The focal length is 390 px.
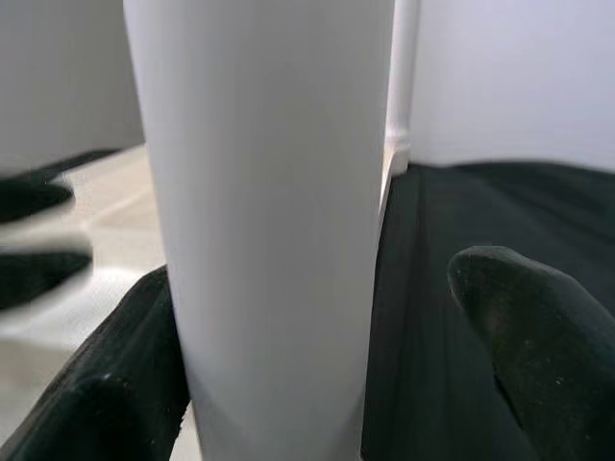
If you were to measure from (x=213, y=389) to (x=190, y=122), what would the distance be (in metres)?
0.043

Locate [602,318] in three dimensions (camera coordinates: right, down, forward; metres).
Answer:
(0.047, 0.015, 0.062)

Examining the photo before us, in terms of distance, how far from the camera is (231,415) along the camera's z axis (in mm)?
65

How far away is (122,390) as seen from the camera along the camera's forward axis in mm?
55

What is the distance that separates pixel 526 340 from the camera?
6.8cm

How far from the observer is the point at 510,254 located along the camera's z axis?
0.083 meters

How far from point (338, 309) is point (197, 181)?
0.029m

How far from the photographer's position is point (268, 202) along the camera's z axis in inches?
2.11

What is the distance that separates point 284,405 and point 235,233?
3.1 cm

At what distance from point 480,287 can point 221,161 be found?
0.062 metres

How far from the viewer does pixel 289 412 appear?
0.213 ft

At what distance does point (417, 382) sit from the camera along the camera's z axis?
0.182 meters

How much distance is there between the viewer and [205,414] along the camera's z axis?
68 millimetres

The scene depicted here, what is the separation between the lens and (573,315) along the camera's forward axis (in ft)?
0.207

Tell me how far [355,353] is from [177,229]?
0.037 meters

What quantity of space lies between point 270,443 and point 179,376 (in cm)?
2.0

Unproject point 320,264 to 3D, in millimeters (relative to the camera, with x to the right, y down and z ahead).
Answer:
(2, 6, 58)

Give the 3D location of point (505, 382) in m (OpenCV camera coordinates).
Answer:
(0.037, 0.029, 0.071)
